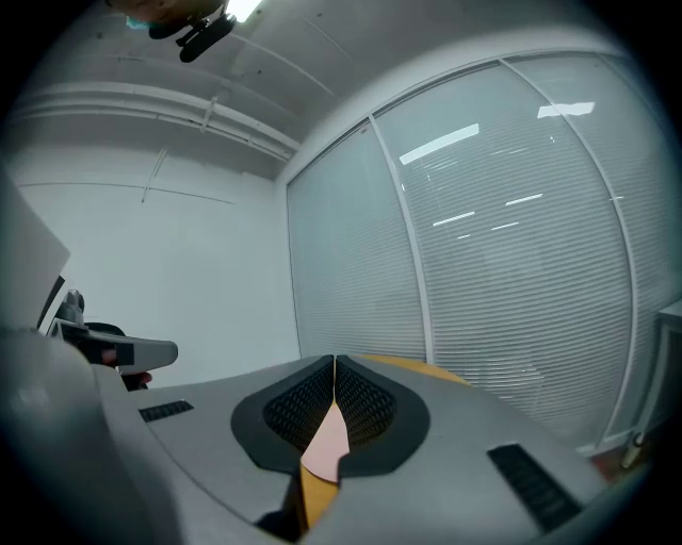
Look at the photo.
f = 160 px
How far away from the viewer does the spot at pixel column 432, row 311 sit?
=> 0.659 metres
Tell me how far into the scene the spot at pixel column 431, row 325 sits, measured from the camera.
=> 0.652 metres
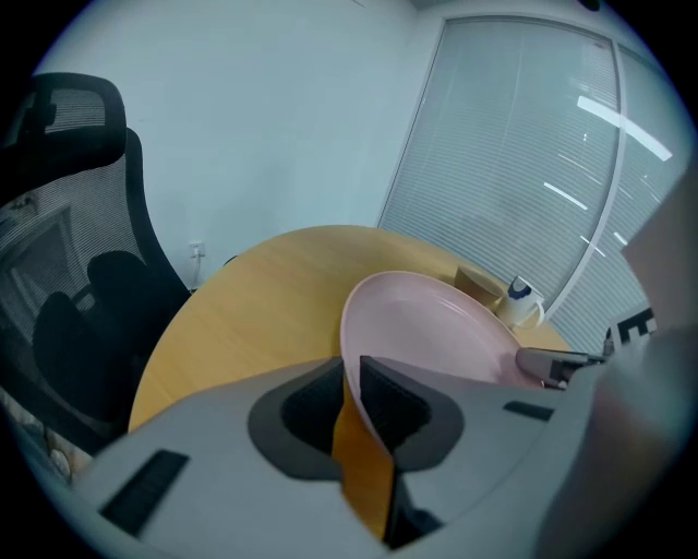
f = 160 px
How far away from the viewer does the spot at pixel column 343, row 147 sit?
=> 0.768 metres
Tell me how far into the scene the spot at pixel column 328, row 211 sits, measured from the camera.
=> 0.932 metres
